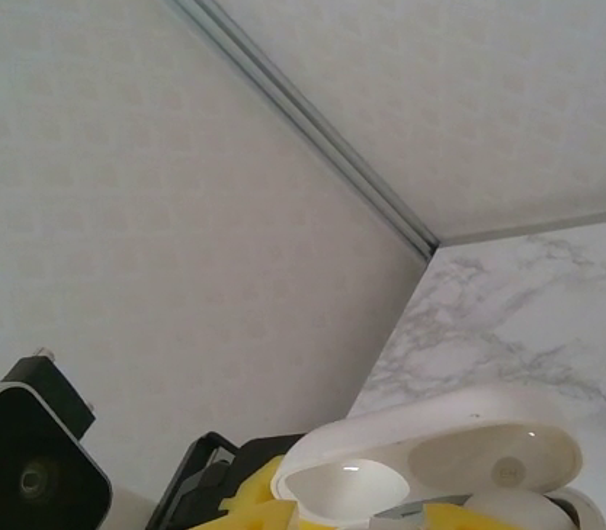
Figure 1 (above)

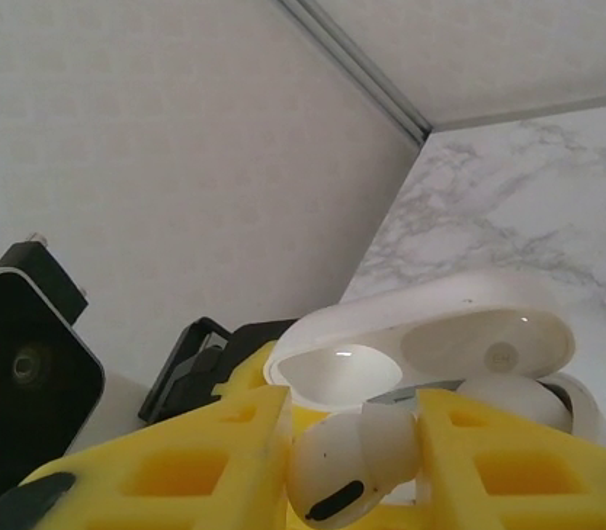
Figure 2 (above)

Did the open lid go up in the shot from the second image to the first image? no
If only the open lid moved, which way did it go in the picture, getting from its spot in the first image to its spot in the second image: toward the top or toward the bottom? toward the top
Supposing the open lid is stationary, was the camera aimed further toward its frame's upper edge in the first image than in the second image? yes
